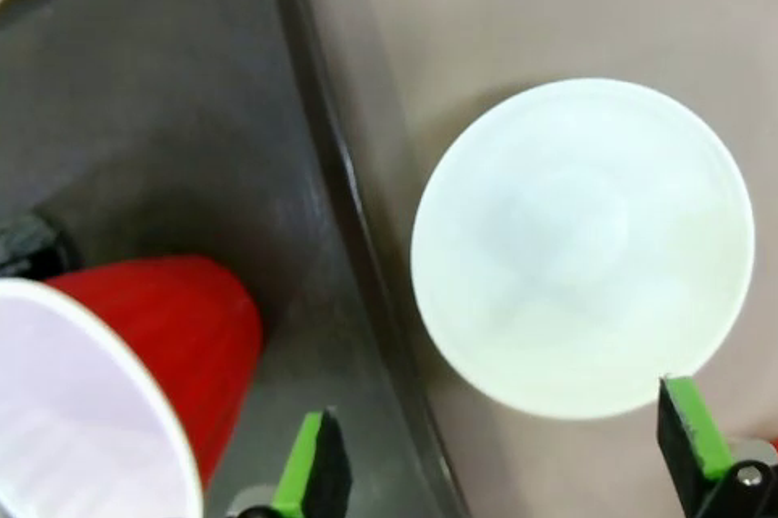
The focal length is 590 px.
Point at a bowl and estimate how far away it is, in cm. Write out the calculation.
Position in the image: (583, 246)
Endpoints: (582, 79), (582, 420)
Span in pixels = 420 - 79 = 341 px
Real span ≈ 13.2 cm
Depth = focal length × real span / span in pixels = 590 × 13.2 / 341 = 22.8 cm
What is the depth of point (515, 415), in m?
0.24
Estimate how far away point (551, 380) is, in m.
0.22
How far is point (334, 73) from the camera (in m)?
0.22
